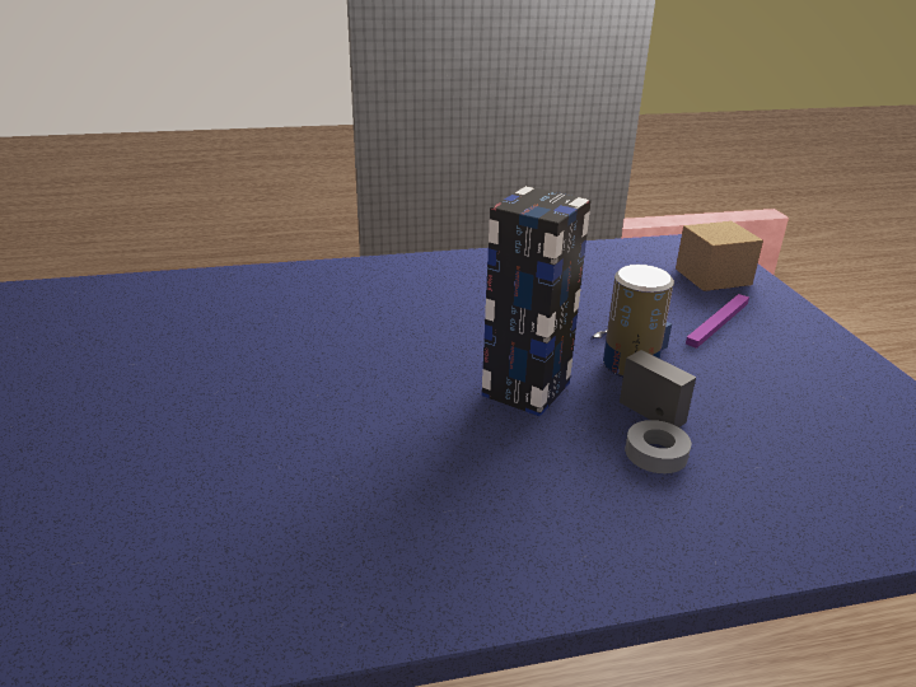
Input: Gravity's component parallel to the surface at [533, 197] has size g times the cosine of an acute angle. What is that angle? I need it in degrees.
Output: 90
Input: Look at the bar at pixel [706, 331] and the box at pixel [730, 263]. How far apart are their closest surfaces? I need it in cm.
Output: 4
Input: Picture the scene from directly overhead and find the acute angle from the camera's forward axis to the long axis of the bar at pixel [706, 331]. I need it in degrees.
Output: 40
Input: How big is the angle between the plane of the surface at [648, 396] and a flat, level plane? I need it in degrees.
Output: 90
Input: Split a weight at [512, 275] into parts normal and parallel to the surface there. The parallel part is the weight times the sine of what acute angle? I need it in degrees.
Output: 90
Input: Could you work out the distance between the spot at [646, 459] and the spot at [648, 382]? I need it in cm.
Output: 10
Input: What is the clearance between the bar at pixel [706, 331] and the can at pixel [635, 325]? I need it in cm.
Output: 7
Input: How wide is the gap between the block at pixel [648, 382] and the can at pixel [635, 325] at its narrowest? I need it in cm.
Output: 3
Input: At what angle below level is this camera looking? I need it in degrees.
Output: 31
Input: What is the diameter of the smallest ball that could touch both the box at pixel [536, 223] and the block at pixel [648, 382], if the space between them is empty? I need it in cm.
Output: 6
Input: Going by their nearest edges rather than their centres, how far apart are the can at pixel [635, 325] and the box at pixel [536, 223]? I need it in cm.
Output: 6
